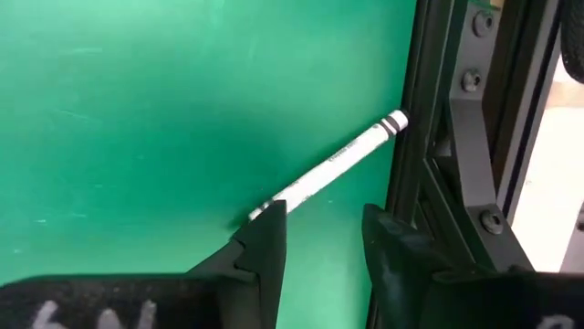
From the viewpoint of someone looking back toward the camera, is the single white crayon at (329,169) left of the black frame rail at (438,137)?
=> no
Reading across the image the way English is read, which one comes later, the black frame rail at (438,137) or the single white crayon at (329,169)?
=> the black frame rail
